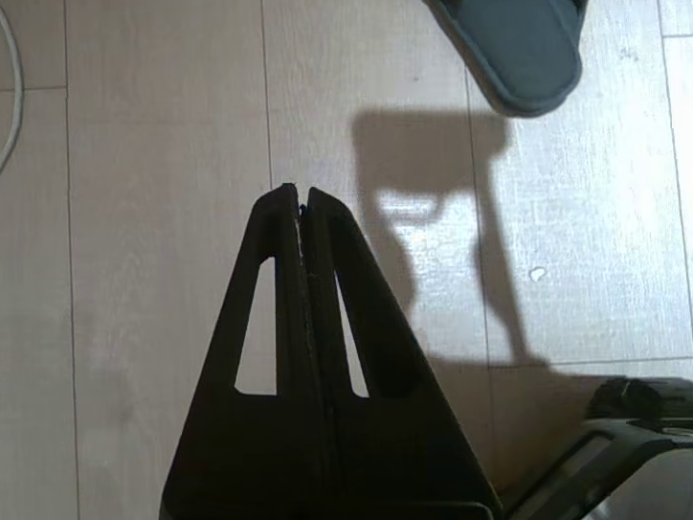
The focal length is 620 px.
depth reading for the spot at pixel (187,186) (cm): 58.5
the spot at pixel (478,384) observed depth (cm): 62.1
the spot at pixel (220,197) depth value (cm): 59.0
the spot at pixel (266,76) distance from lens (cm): 60.0
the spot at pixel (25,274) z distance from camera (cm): 55.9
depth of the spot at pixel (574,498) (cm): 38.4
